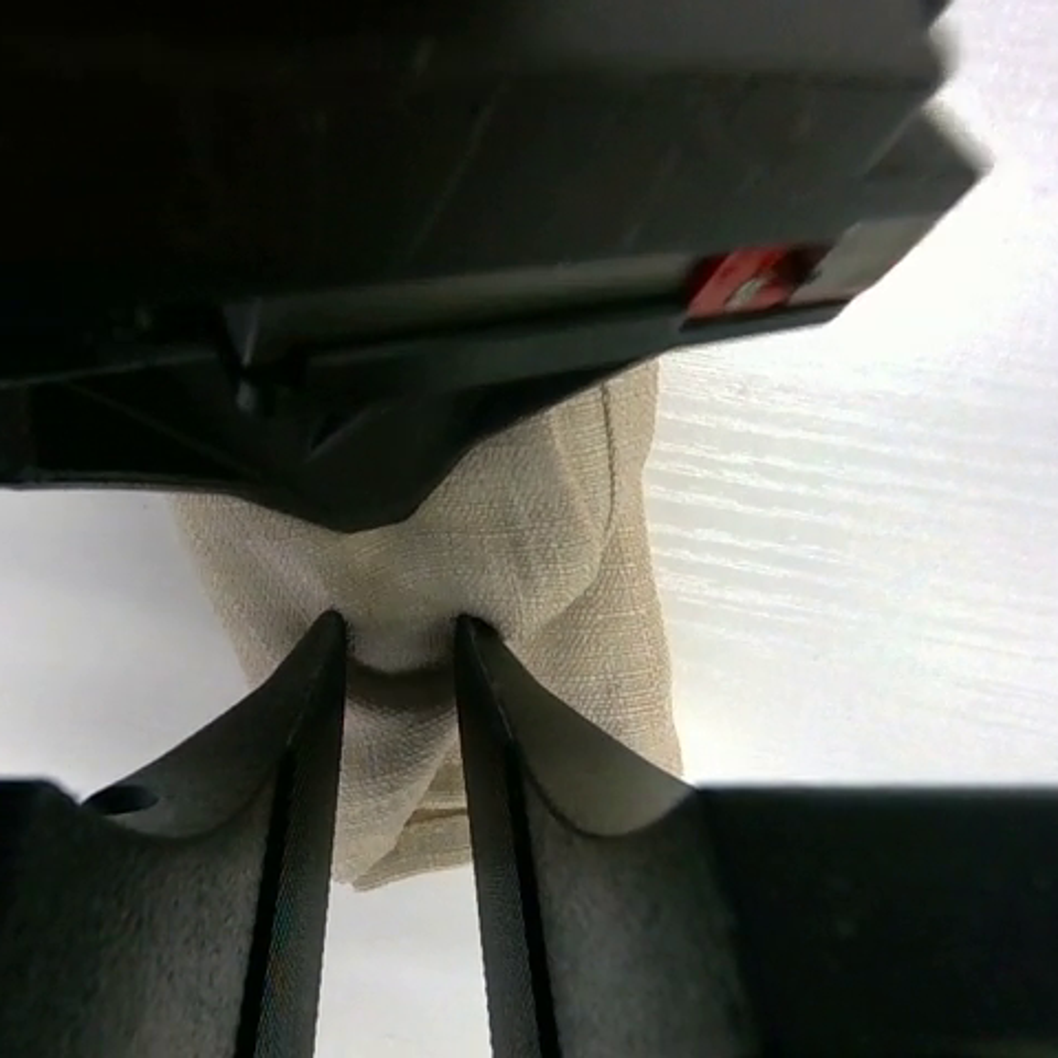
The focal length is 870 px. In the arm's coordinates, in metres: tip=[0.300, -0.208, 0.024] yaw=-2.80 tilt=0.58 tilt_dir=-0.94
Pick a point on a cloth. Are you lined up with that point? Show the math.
Cloth: at (527, 541)
Where the gripper would land: (400, 637)
Error right in the picture ≈ 0.021 m
Error up in the picture ≈ 0.020 m
Picture right, in the arm's axes = (cos(yaw), sin(yaw)) = (cos(-2.80), sin(-2.80)) = (-0.942, -0.335)
Picture up, in the arm's axes = (-sin(yaw), cos(yaw)) = (0.335, -0.942)
Move = error right × picture right + error up × picture up = 0.021 × (-0.942, -0.335) + 0.020 × (0.335, -0.942) = (-0.013, -0.026) m
Goal = tip + move = (0.300, -0.208) + (-0.013, -0.026) = (0.287, -0.234) m
Length of the move = √((-0.013)² + (-0.026)²) = 0.029 m
Lined up (within 0.02 m)? 0.029 ≥ 0.02, so no
